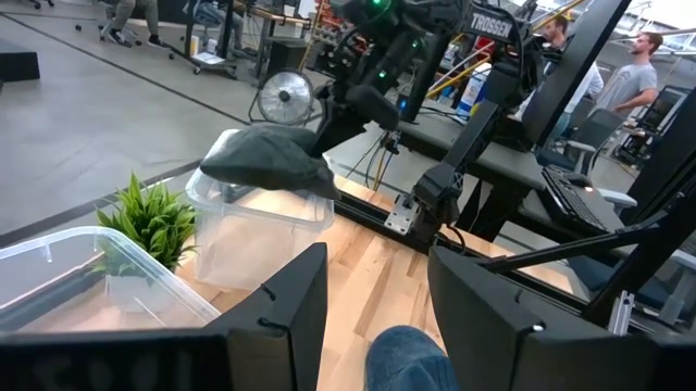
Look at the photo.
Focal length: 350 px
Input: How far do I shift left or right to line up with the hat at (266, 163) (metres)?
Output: 0.112 to the left
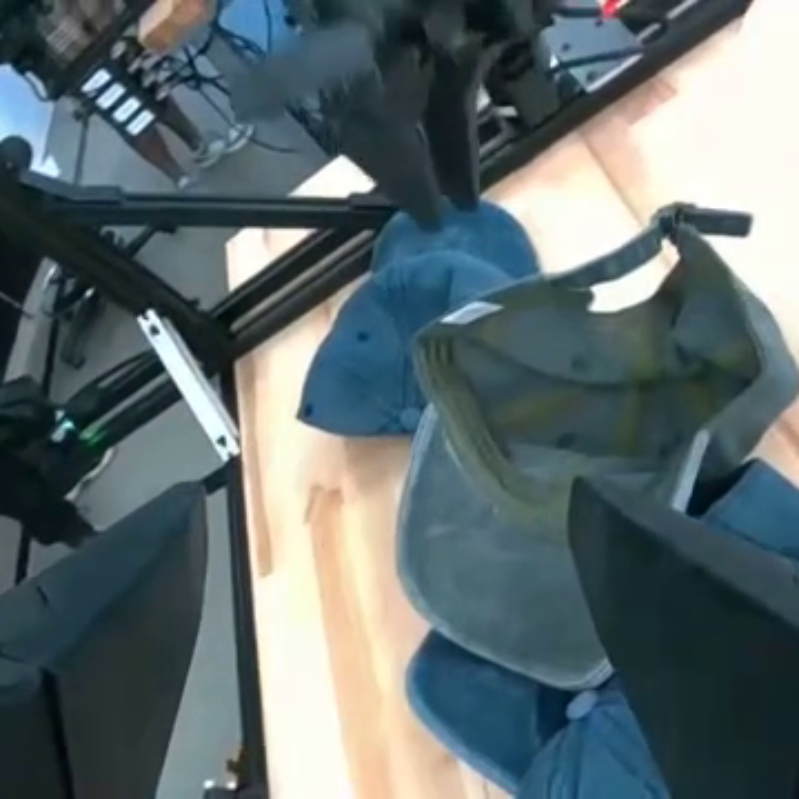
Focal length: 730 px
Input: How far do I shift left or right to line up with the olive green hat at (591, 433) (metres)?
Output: 0.138 to the right
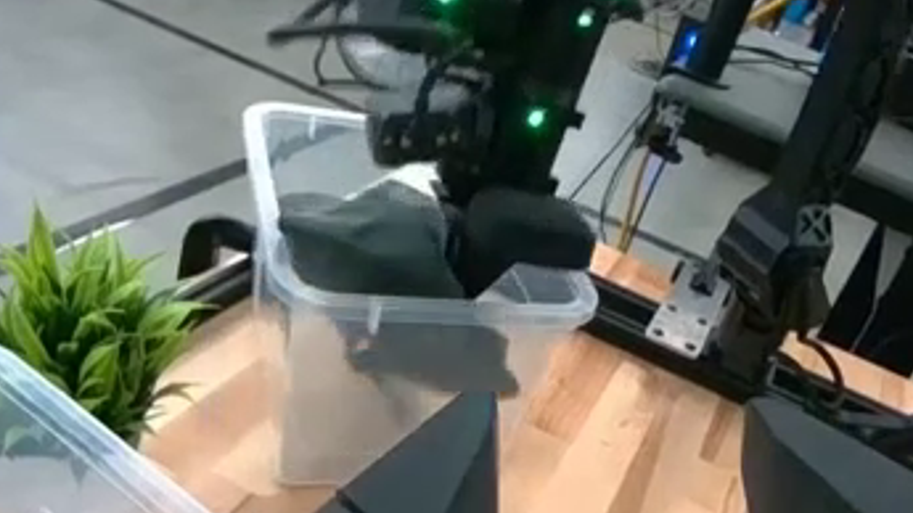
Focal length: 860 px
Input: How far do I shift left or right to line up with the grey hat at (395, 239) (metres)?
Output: 0.100 to the left
